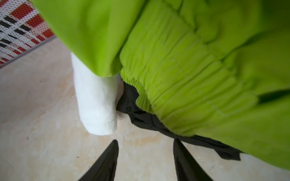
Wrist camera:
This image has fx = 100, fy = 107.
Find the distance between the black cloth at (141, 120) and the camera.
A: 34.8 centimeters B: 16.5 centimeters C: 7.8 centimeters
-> B
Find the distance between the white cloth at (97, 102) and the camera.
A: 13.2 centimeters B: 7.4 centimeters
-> A
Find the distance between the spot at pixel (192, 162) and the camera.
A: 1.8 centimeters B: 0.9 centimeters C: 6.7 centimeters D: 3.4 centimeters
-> C
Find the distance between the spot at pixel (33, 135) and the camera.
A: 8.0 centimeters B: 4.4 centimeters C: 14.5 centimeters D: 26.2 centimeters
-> D
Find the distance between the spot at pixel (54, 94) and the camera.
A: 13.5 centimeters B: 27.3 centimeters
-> B
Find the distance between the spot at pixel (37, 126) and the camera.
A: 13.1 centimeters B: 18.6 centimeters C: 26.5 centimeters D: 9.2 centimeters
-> C
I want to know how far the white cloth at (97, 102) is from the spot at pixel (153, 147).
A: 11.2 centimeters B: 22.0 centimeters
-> A
